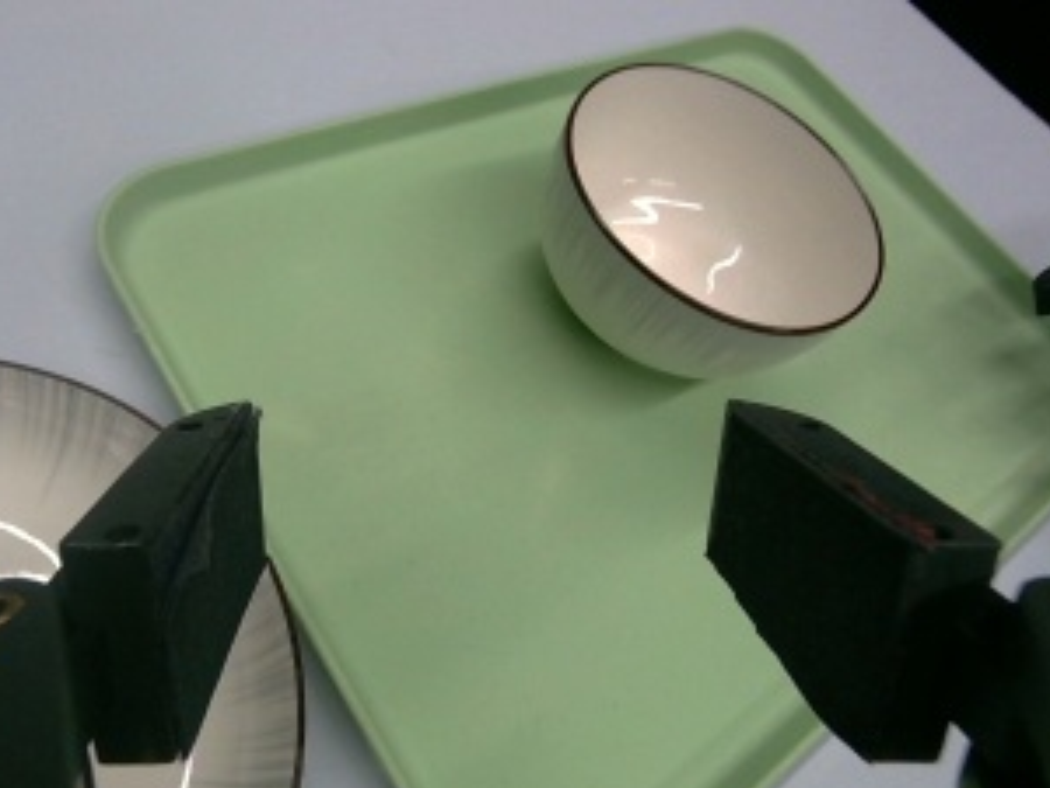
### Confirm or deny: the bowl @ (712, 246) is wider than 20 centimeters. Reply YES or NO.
NO

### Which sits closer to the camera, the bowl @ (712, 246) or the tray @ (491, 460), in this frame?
the tray

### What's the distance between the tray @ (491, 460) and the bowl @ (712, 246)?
about 127 millimeters

